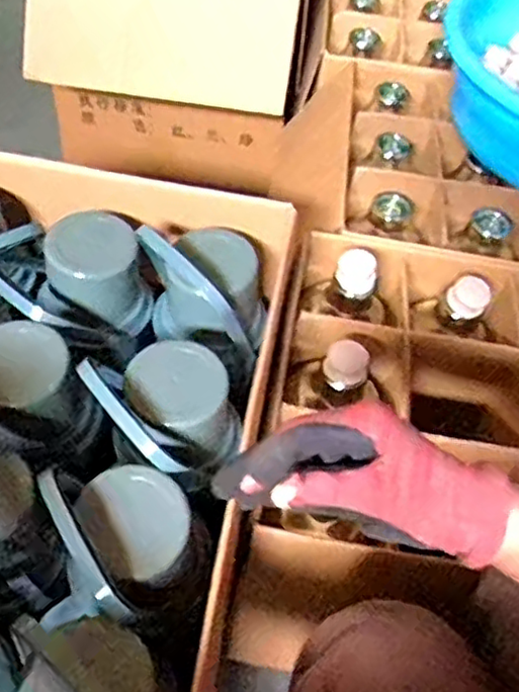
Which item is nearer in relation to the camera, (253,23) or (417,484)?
(417,484)

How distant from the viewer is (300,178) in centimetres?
117.6

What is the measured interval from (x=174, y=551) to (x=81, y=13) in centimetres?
82.4

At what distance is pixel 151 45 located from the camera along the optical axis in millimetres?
1037

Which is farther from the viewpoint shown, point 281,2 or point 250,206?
point 281,2

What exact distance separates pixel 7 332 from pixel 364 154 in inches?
21.25

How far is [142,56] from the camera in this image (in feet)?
3.454

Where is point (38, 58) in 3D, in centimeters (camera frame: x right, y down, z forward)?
(-33.0, -43.1, 103.3)

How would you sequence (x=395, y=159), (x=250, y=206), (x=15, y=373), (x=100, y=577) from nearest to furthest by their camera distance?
(x=100, y=577)
(x=15, y=373)
(x=250, y=206)
(x=395, y=159)

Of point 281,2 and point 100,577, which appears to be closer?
point 100,577

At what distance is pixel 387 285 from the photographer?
2.617ft

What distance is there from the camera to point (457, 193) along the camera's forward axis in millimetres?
833

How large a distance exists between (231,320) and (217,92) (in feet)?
1.902

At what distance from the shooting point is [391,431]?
0.364 meters

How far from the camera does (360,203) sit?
2.831ft

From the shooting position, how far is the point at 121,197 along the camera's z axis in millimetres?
731

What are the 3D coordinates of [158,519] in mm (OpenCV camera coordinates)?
(-76, 131, 519)

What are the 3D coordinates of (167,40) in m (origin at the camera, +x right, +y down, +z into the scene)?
(-0.137, -0.453, 1.029)

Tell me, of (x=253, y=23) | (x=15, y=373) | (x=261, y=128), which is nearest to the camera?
(x=15, y=373)

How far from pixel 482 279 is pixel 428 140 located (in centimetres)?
23.5

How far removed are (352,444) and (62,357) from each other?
1.055 feet

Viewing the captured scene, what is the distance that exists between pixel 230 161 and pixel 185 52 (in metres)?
0.217

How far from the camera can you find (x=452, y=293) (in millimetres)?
728
